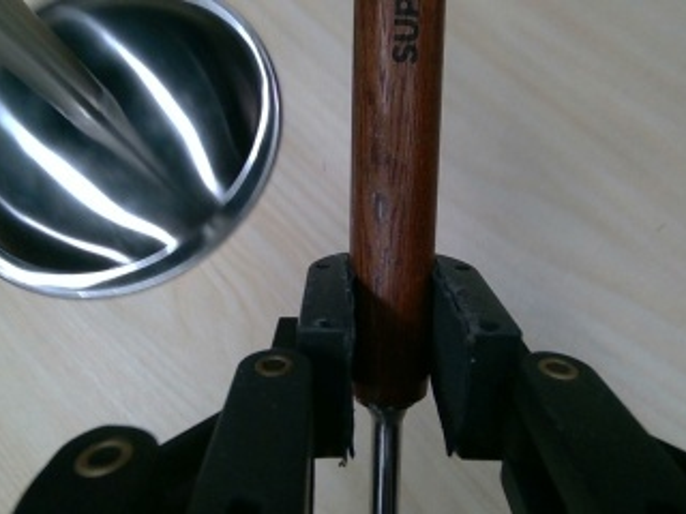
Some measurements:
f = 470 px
the point at (114,283)–the metal shank at (382,459) distance - 133mm.
camera-to-point at (588,129) distance - 187mm.
the metal shank at (382,459) depth - 96mm.
depth of the point at (620,185) - 181mm.
depth to the point at (61,43) - 157mm.
distance camera to the point at (114,283) - 181mm.
estimated 3D distance, the point at (241,125) to the point at (423,54) - 125mm.
